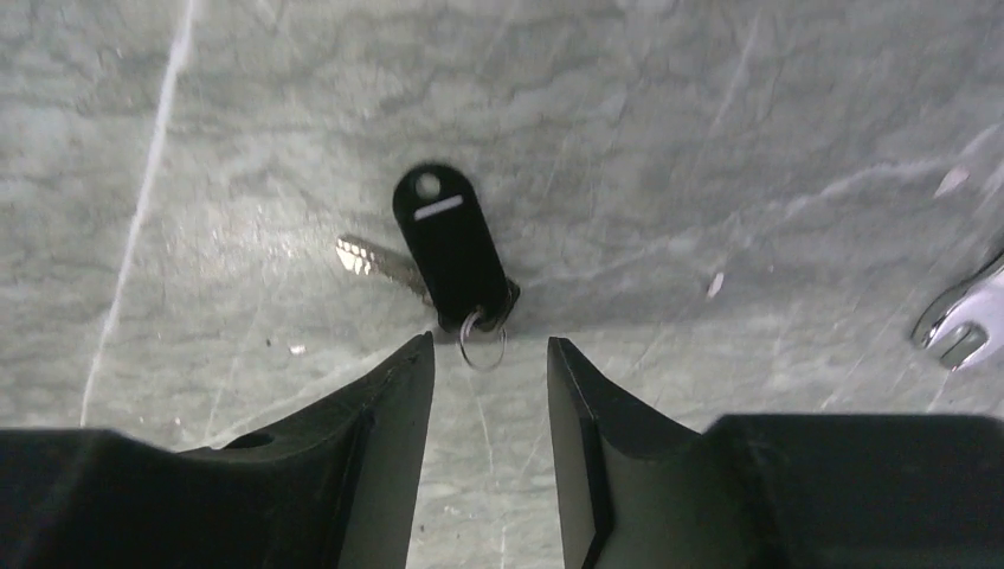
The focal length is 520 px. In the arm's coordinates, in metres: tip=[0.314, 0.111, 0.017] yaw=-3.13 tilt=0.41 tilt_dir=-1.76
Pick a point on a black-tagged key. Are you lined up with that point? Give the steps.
Black-tagged key: at (437, 210)
Going straight down, the gripper lands at: (490, 329)
Gap right in the picture ≈ -0.013 m
Gap up in the picture ≈ 0.039 m
Picture right, in the arm's axes = (cos(yaw), sin(yaw)) = (cos(-3.13), sin(-3.13)) = (-1.000, -0.012)
Picture up, in the arm's axes = (-sin(yaw), cos(yaw)) = (0.012, -1.000)
Move = gap right × picture right + gap up × picture up = -0.013 × (-1.000, -0.012) + 0.039 × (0.012, -1.000) = (0.013, -0.039) m
New position = tip + move = (0.314, 0.111) + (0.013, -0.039) = (0.327, 0.072) m
Length of the move = √(0.013² + (-0.039)²) = 0.041 m
Lined up (within 0.02 m)? 0.041 ≥ 0.02, so no
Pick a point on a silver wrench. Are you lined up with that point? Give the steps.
Silver wrench: at (960, 326)
Going straight down, the gripper lands at: (490, 329)
Gap right in the picture ≈ 0.167 m
Gap up in the picture ≈ -0.011 m
Picture right, in the arm's axes = (cos(yaw), sin(yaw)) = (cos(-3.13), sin(-3.13)) = (-1.000, -0.012)
Picture up, in the arm's axes = (-sin(yaw), cos(yaw)) = (0.012, -1.000)
Move = gap right × picture right + gap up × picture up = 0.167 × (-1.000, -0.012) + (-0.011) × (0.012, -1.000) = (-0.167, 0.009) m
New position = tip + move = (0.314, 0.111) + (-0.167, 0.009) = (0.147, 0.120) m
Length of the move = √((-0.167)² + 0.009²) = 0.167 m
Lined up (within 0.02 m)? 0.167 ≥ 0.02, so no
